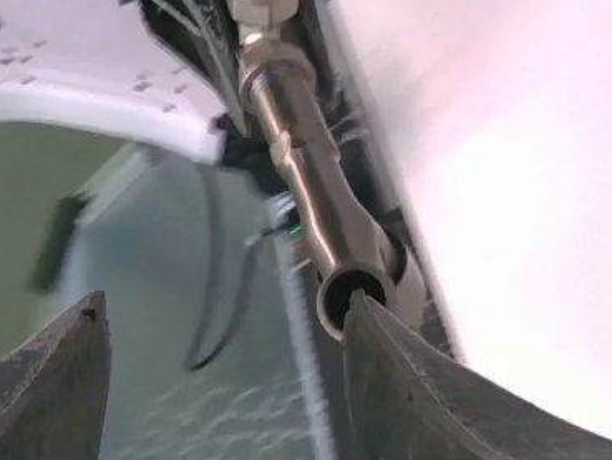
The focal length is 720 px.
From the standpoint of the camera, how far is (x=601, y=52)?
0.53 m

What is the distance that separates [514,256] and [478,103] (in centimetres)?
14.1

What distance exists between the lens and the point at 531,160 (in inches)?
20.90

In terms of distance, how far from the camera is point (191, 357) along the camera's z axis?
0.70 m

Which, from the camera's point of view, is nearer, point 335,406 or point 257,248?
point 335,406

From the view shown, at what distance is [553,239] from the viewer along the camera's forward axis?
49.5 cm

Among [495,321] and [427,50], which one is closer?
[495,321]

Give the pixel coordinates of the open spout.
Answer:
[342,293]

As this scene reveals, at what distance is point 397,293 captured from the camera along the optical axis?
18.3 centimetres

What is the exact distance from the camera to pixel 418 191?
0.59 m

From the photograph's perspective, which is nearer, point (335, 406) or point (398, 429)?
point (398, 429)

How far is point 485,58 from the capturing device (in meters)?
0.60

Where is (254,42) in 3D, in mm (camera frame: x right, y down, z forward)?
(-18, -62, 236)

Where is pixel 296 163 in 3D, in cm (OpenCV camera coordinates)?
(-0.4, -1.9, 21.0)

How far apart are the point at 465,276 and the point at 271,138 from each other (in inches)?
13.21

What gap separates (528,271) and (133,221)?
1.792 feet

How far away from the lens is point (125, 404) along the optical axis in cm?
75.0

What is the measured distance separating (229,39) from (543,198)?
33.1 centimetres
